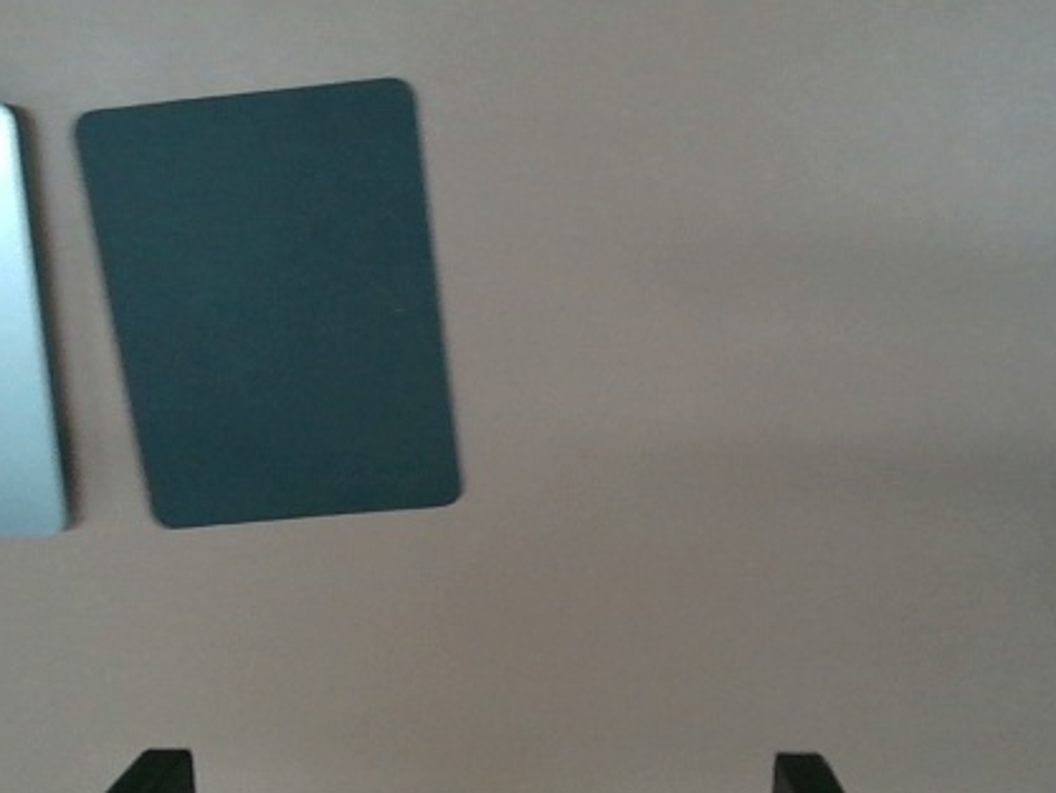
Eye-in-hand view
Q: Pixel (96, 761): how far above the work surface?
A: 0.0cm.
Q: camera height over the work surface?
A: 47.8cm.
